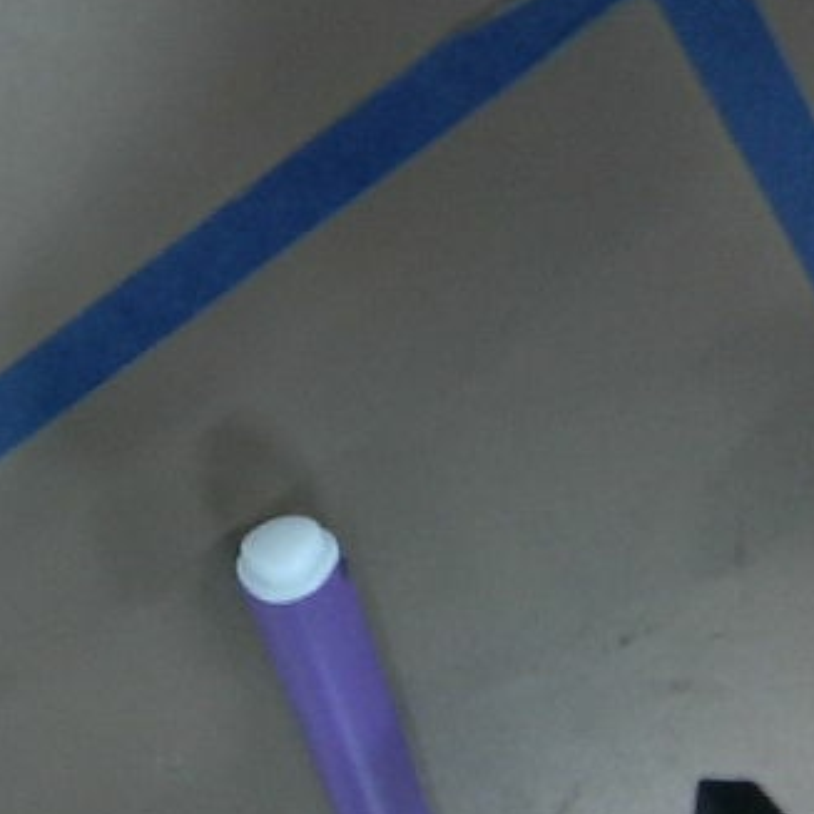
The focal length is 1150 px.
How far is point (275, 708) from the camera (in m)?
0.19
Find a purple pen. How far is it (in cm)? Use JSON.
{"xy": [290, 566], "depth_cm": 16.3}
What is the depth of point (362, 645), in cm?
17.5
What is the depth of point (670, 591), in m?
0.19
